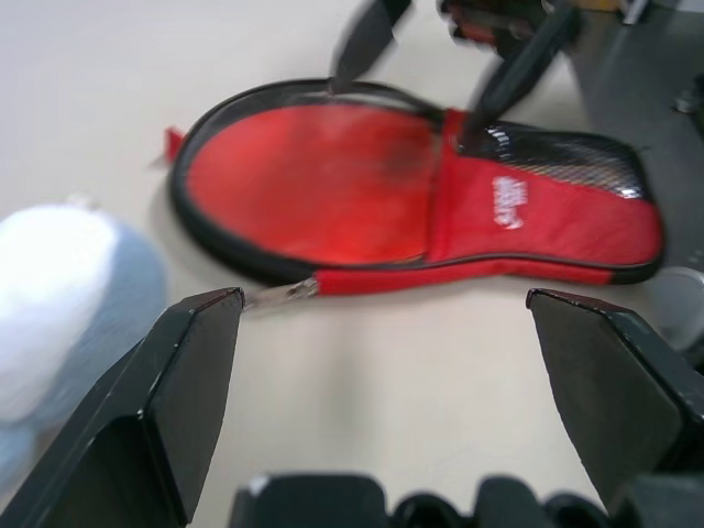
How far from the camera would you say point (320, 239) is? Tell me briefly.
Measured from the camera, point (320, 239) is 0.210 m away.
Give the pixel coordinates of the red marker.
I don't see a red marker.
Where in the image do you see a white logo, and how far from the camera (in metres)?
(508, 202), 0.227 m
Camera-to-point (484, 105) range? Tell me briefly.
From the lens, point (484, 105) is about 0.178 m away.
